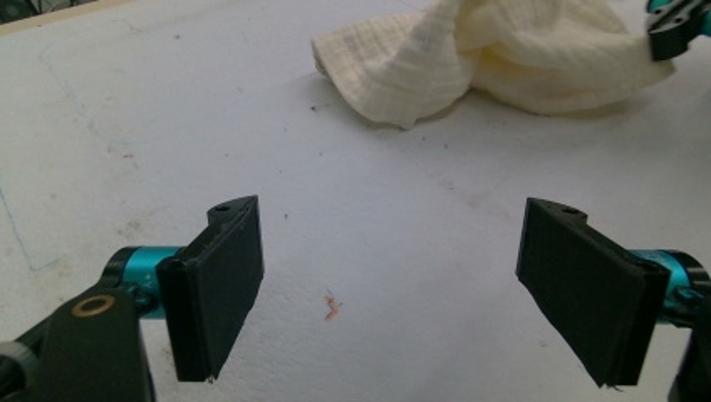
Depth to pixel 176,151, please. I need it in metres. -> roughly 0.216 metres
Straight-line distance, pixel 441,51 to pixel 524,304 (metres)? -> roughly 0.144 metres
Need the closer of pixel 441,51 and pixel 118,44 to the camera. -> pixel 441,51
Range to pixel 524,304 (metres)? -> roughly 0.158 metres
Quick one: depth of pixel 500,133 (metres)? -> roughly 0.230 metres
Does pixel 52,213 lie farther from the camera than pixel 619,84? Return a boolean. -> false
